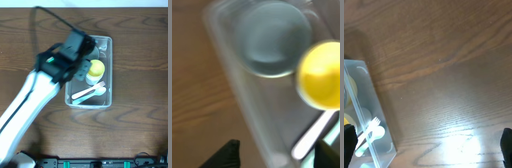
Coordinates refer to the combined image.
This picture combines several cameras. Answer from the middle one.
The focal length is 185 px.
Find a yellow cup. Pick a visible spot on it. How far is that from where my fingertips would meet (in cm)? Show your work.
Where the fingertips would meet: at (271, 149), depth ≈ 9.5 cm
Yellow cup: at (332, 75), depth ≈ 25.7 cm
Forward = object depth − fingertip depth = 25.7 − 9.5 = 16.2 cm
Right of the fingertips ≈ 8.3 cm
Down from the fingertips ≈ -4.6 cm
Total distance = √(forward² + right² + down²) = √(16.2² + 8.3² + (-4.6)²) = 18.8 cm
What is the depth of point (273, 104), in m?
0.337
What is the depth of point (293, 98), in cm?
33.2
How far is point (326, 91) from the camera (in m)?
0.255
